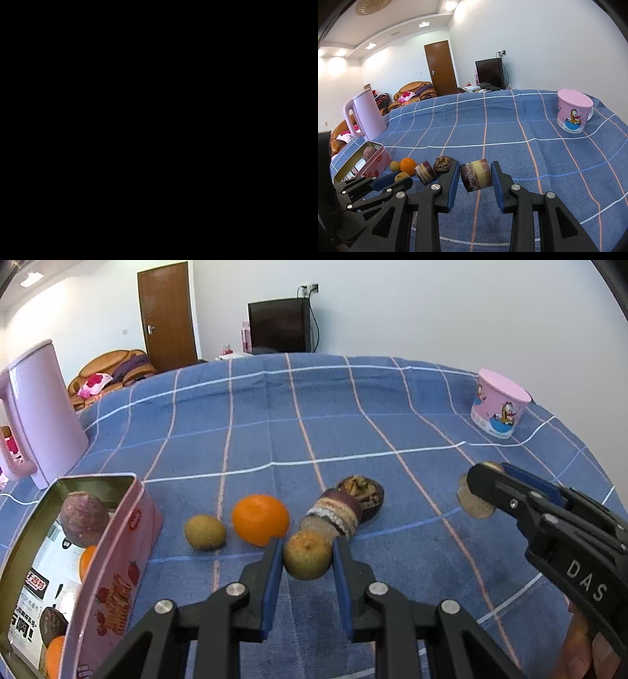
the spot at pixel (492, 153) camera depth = 21.8 cm
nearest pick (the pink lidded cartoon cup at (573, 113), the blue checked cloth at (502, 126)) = The pink lidded cartoon cup
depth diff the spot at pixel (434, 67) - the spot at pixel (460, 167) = 344.5 cm
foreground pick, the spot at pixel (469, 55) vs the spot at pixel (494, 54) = The spot at pixel (494, 54)
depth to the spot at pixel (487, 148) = 23.2 cm
